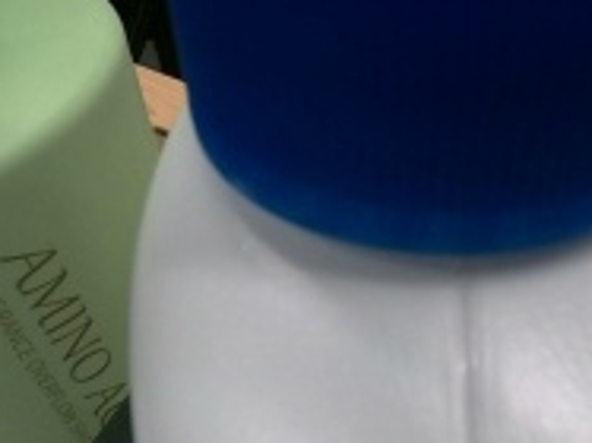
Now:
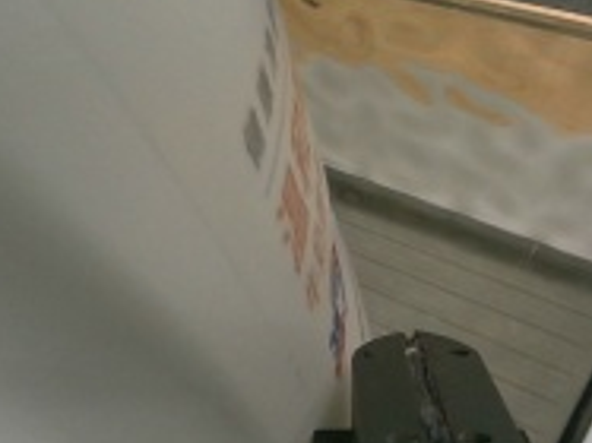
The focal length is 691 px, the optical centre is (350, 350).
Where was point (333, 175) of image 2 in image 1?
hidden
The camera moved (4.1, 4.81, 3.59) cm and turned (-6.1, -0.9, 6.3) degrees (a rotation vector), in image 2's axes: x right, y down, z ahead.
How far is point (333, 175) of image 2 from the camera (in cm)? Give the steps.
Match in image 1: hidden, so can't triangulate
Estimated depth ≈ 24.4 cm
